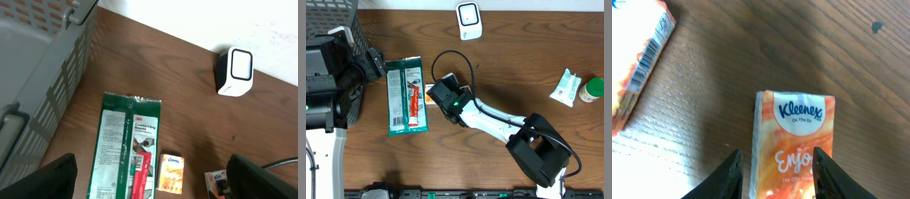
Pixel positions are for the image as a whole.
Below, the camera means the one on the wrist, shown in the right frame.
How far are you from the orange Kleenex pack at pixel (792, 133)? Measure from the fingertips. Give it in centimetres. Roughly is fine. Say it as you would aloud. Two centimetres
